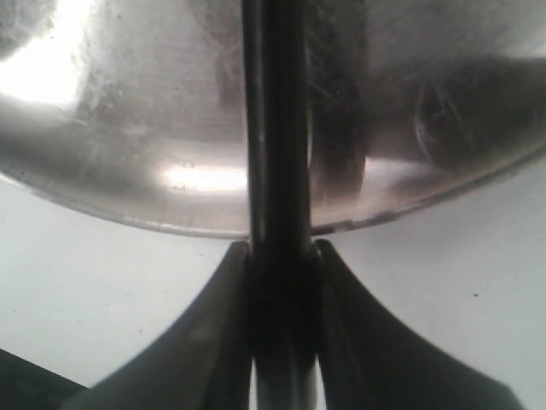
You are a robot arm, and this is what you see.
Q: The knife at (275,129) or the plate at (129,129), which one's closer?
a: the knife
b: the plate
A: a
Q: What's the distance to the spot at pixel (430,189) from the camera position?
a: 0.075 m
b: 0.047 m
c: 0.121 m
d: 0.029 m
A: c
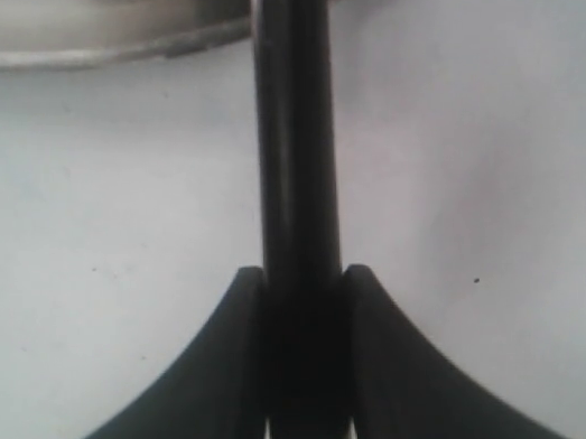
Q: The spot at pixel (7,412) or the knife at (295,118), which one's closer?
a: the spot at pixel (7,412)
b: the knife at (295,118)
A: b
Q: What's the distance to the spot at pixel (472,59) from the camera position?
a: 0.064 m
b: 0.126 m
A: b
